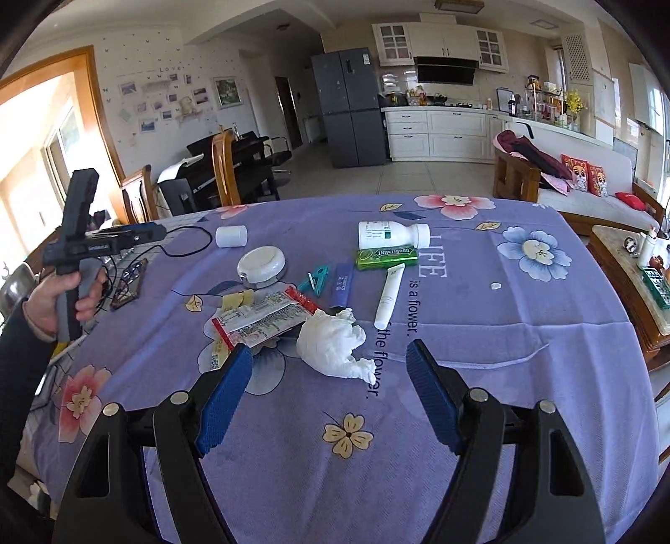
the depth at the teal clip?
From the viewpoint of this photo, the teal clip is 0.332 meters away.
So how far away from us is the purple flowered tablecloth at 481,355 in this picture?
The picture puts the purple flowered tablecloth at 481,355 at a depth of 0.205 meters.
How far away does the white bottle at 392,234 sit from the point where this was shot?
The white bottle at 392,234 lies at roughly 0.330 meters from the camera.
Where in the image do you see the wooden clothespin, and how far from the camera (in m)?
The camera can't see the wooden clothespin from here.
